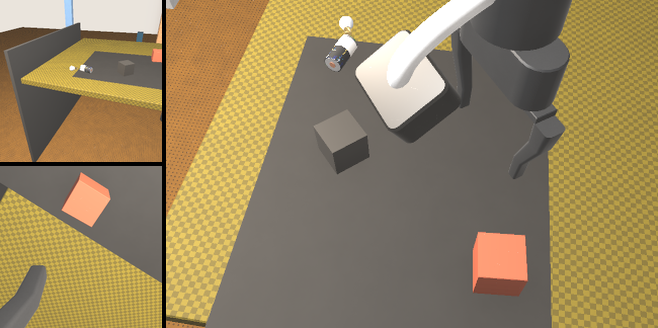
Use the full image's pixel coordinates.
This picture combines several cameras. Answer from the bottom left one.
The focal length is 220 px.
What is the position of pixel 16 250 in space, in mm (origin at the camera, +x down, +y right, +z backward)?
(7, -141, -496)

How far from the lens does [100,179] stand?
409 mm

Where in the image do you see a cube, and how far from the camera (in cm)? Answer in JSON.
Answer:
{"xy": [86, 200], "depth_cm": 36.8}

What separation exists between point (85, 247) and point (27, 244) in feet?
0.416

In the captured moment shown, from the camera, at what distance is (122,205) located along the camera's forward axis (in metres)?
0.431

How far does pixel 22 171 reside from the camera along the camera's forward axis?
410 millimetres

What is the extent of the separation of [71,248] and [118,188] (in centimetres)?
16.4

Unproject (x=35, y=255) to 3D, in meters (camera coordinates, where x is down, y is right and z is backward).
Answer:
(0.018, -0.102, -0.500)

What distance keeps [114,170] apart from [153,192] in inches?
3.48

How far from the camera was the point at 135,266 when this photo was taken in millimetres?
503

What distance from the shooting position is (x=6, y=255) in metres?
0.505

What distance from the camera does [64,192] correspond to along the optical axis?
42.5cm

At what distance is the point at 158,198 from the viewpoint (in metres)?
0.420

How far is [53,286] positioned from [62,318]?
108 millimetres

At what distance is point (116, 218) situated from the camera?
446 millimetres
